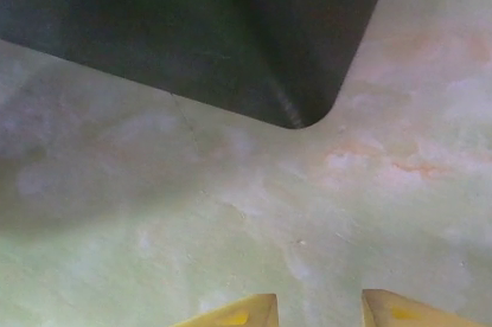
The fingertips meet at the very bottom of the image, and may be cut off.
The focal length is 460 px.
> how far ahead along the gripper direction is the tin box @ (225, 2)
1 inch
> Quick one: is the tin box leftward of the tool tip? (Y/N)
Y
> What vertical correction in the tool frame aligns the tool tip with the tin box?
2 inches up
